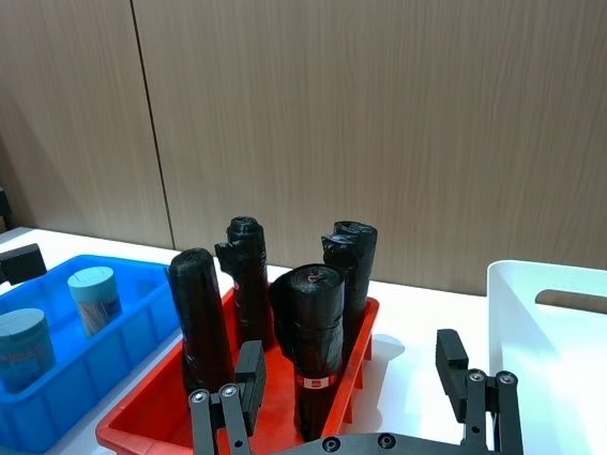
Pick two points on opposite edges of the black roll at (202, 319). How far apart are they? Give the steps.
Physical span ≈ 3.7 cm
Edges: (180, 323), (223, 317)
Span in pixels = √((223 - 180)² + (323 - 317)²) = 43 px
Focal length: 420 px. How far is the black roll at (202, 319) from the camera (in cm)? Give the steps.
Distance = focal length · physical span / span in pixels = 420 · 3.7 / 43 = 36.1 cm
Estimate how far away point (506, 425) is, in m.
0.122
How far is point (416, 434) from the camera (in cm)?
39.4
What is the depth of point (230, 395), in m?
0.134
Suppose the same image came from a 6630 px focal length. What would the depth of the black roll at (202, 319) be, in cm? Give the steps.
Distance = focal length · physical span / span in pixels = 6630 · 3.7 / 43 = 570.5 cm
